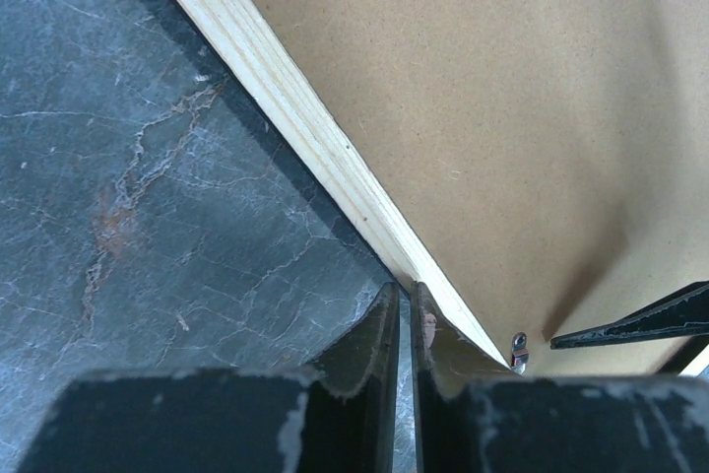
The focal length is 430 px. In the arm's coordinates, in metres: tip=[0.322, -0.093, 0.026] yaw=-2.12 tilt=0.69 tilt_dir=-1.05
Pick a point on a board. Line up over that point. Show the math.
Board: pixel (580, 171)
Going straight down, the gripper lands at: (385, 272)
Gap right in the image ≈ 0.086 m
Gap up in the image ≈ 0.035 m
Image right, in the arm's axes = (cos(yaw), sin(yaw)) = (cos(-2.12), sin(-2.12)) = (-0.522, -0.853)
Image up, in the arm's axes = (-sin(yaw), cos(yaw)) = (0.853, -0.522)
Move = gap right * image right + gap up * image up = 0.086 * (-0.522, -0.853) + 0.035 * (0.853, -0.522) = (-0.015, -0.092) m
Goal = tip + move = (0.322, -0.093) + (-0.015, -0.092) = (0.307, -0.185) m
Distance to move = sqrt((-0.015)^2 + (-0.092)^2) = 0.093 m
Lined up before moving (within 0.02 m)? 0.093 >= 0.02, so no
